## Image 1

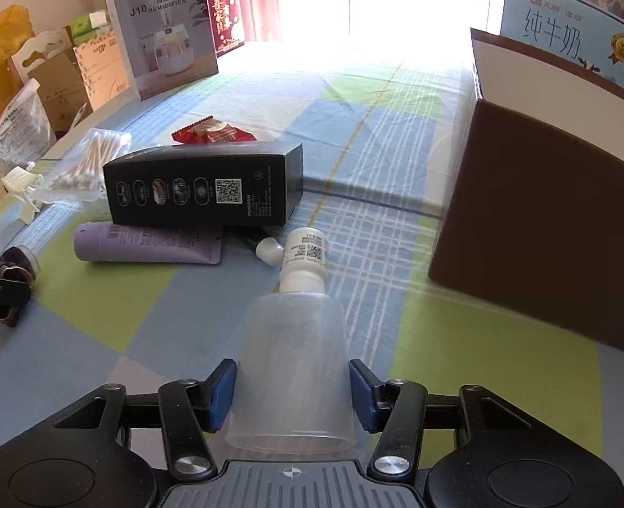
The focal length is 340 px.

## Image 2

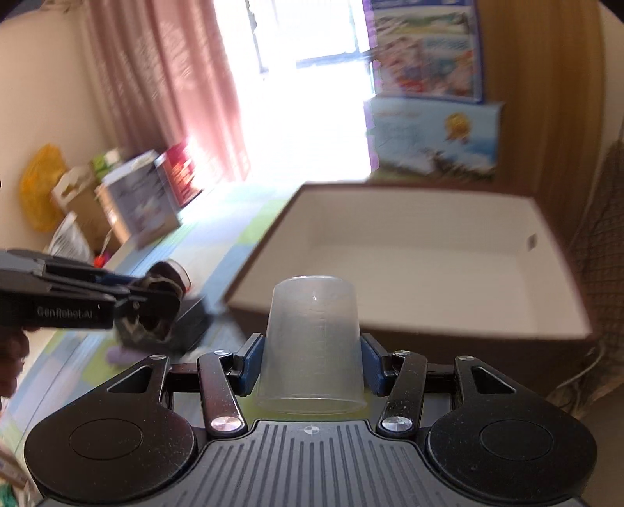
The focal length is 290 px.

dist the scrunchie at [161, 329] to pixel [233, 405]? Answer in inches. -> Straight line: 6.7in.
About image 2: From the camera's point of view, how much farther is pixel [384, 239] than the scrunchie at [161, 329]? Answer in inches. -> Roughly 10.0in farther from the camera.
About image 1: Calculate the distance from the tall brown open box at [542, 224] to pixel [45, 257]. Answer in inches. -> Around 14.2in.
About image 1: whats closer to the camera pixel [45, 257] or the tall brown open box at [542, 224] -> Should be the tall brown open box at [542, 224].
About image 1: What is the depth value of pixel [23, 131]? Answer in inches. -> It's roughly 30.5in from the lens.
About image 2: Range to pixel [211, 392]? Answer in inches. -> The depth is 2.8in.
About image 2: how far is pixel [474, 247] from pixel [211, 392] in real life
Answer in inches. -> 17.7in or so.
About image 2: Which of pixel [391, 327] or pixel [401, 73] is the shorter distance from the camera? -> It looks like pixel [391, 327] is nearer.
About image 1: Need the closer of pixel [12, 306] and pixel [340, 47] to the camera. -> Pixel [12, 306], by the look of it.
